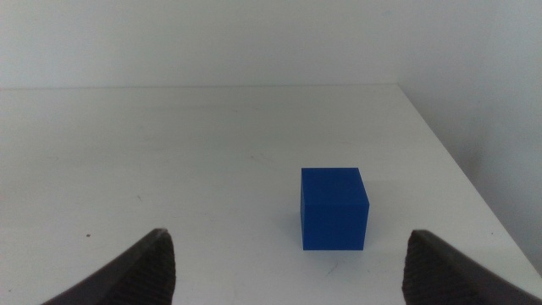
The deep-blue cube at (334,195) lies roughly 19.0 cm from the fingertips.
